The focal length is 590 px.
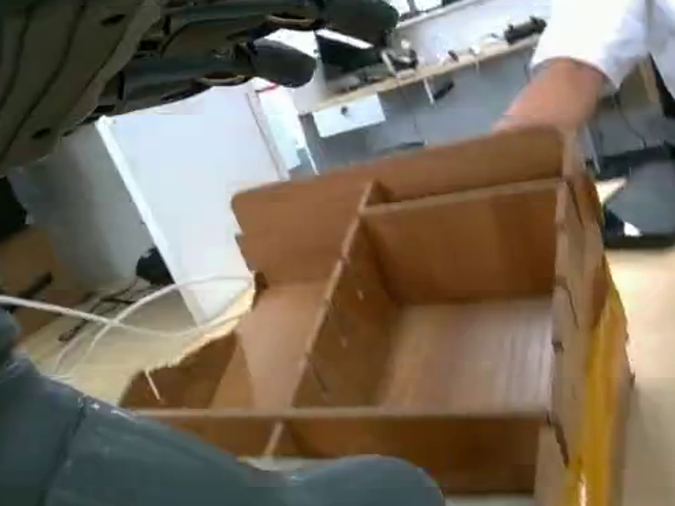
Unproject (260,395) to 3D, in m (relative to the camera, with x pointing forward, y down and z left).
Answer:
(0.276, 0.066, 0.034)

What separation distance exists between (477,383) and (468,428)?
0.185ft

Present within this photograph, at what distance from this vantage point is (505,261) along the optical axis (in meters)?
0.24

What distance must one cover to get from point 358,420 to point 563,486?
0.07 meters

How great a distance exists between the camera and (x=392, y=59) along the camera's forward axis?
264.8 centimetres

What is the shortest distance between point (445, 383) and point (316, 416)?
0.197 feet

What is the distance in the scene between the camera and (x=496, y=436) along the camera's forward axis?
0.17 meters

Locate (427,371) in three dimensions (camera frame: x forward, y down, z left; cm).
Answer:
(24.2, 4.9, -3.8)

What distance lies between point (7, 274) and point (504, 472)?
68.6cm

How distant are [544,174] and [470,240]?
0.141ft

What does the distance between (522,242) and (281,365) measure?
127 millimetres

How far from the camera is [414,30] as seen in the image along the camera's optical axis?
2660 millimetres

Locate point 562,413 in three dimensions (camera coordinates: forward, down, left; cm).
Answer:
(16.2, 4.6, -6.4)

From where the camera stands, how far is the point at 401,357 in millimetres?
253

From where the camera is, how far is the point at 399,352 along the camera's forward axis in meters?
0.26

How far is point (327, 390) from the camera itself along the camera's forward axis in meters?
0.22

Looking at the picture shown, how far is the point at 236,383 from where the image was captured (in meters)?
0.29

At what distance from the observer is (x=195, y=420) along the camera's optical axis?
23.2 cm
